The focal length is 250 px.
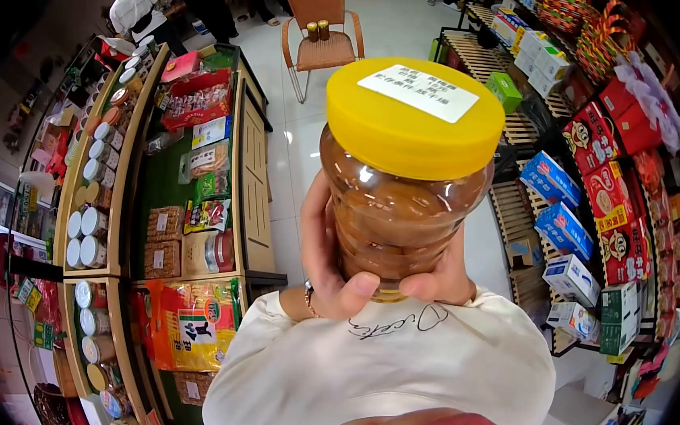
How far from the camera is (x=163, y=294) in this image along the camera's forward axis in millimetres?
778

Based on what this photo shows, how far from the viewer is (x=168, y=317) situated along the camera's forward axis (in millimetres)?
750

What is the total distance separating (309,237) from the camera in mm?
176

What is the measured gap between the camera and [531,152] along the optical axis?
45.85 inches

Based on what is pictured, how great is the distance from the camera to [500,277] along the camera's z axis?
4.750 ft

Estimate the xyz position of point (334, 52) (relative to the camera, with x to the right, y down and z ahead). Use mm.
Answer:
(-36, -1137, 1489)

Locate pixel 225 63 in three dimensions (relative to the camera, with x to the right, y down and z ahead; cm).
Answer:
(-77.1, -102.5, 132.0)

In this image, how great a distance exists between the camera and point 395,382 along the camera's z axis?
0.19 m

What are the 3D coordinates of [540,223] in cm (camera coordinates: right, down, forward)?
(107.0, 4.2, 99.3)

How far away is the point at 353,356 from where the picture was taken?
0.24 m

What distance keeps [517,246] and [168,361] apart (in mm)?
1944

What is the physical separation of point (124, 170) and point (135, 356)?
652mm

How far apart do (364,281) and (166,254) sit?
107.1cm

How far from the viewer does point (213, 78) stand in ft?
3.72

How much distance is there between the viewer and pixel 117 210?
0.58 m
